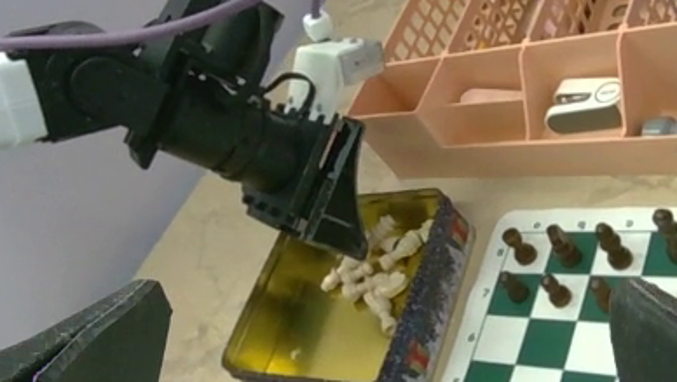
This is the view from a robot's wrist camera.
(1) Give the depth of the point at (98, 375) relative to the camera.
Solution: 0.117 meters
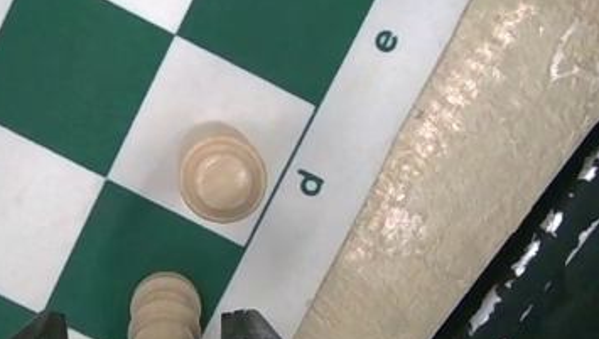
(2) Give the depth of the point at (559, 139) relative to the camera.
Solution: 0.183 meters
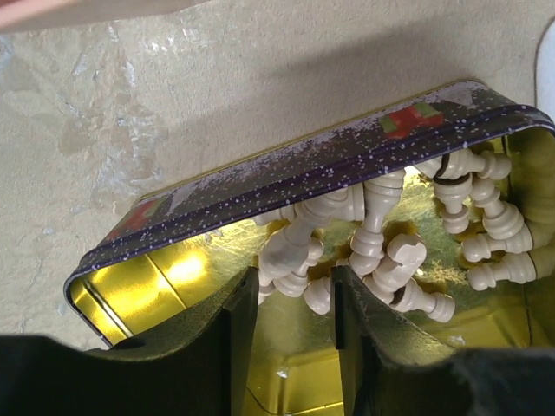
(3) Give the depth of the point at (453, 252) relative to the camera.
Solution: 0.169 meters
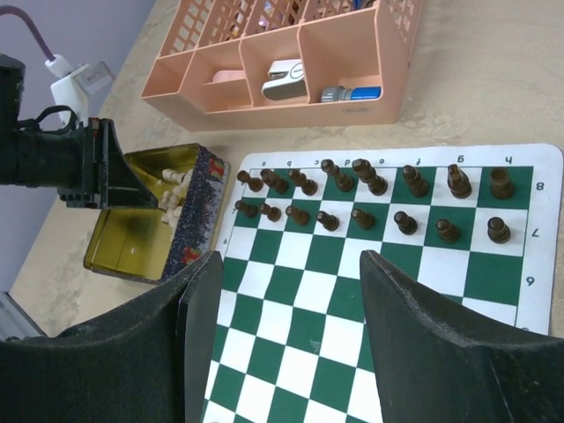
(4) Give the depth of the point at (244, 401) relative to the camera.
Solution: 0.362 meters
